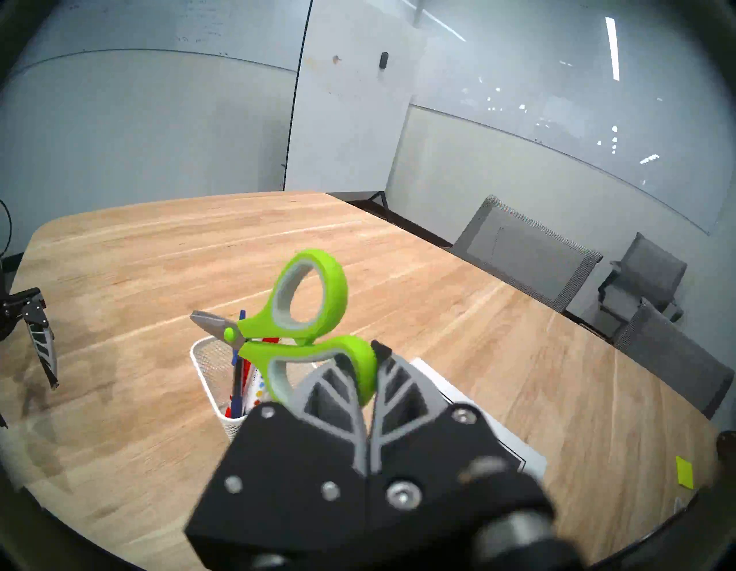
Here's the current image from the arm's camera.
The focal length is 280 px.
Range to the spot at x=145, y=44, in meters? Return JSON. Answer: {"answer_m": 1.143}
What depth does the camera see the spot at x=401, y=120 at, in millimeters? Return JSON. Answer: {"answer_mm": 2526}
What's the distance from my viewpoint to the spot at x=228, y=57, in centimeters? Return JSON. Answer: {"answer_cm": 152.7}
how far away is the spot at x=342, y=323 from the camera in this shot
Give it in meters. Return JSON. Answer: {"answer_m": 0.489}
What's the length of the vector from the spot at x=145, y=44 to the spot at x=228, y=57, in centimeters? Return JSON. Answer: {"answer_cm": 53.1}
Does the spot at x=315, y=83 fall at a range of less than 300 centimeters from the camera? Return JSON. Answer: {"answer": true}
